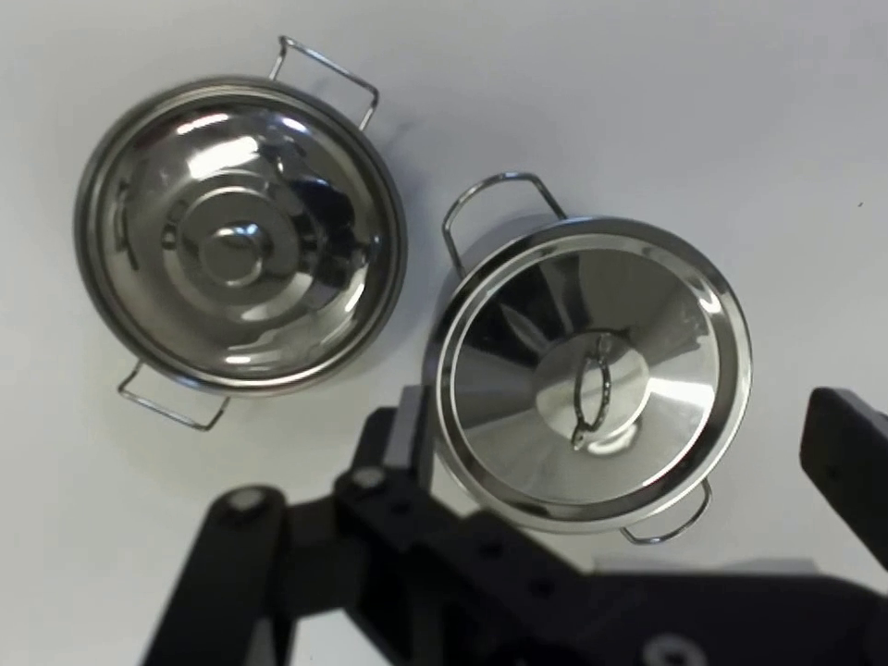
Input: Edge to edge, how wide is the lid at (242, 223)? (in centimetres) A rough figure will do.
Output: About 10 centimetres, judging by the image.
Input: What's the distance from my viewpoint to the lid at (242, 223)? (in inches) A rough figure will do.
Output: I'd say 8 inches.
